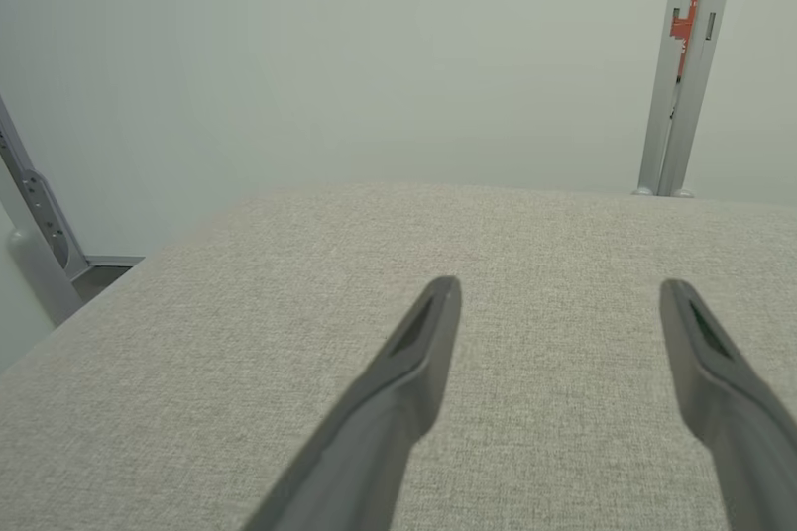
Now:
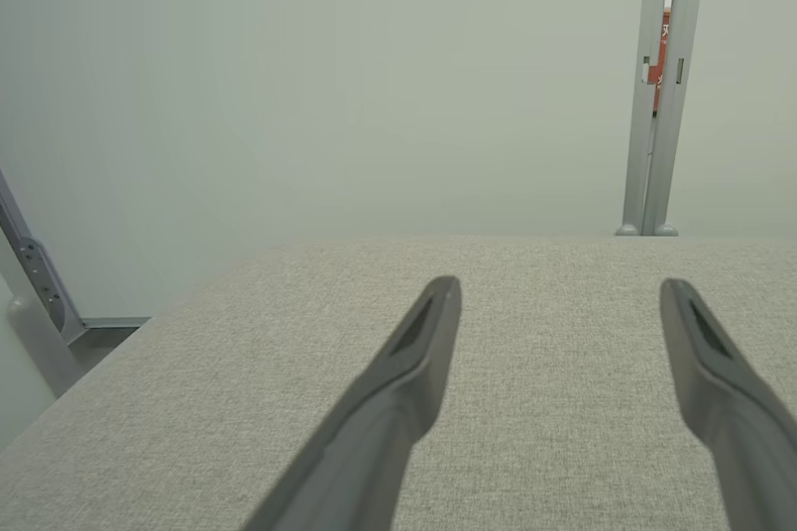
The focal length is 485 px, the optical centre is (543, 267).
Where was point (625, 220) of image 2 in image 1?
[640, 181]
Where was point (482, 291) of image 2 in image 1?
[496, 242]
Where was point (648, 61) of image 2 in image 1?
[678, 14]
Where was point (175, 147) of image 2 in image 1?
[181, 82]
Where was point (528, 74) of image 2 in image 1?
[551, 21]
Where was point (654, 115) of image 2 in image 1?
[678, 80]
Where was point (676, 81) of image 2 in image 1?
[705, 38]
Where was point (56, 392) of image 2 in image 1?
[54, 322]
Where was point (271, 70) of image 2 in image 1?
[280, 4]
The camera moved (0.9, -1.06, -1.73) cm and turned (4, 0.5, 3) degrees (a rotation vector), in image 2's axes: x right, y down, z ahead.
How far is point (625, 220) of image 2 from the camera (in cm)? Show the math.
Match in image 1: (640, 181)
Lens distortion: small
Corrected for the turn = (640, 181) rotated by (-4, -0.5, -3) degrees = (631, 211)
Disparity in y = 211 - 220 = -9 px, too small to triangulate
Estimated depth ≈ 80.2 cm
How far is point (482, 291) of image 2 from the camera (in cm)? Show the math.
Match in image 1: (496, 242)
Lens distortion: small
Corrected for the turn = (496, 242) rotated by (-4, -0.5, -3) degrees = (491, 278)
Disparity in y = 278 - 291 = -13 px
Pixels from centre = 278 - 267 = 11 px
Depth = (focal length × move down - pixels from centre × move ahead) / disparity = (485 × (-1.06) - 11 × (-1.73)) / (-13) = (-514.1 - (-19.03)) / (-13) = -495.07 / (-13) = 38.1 cm
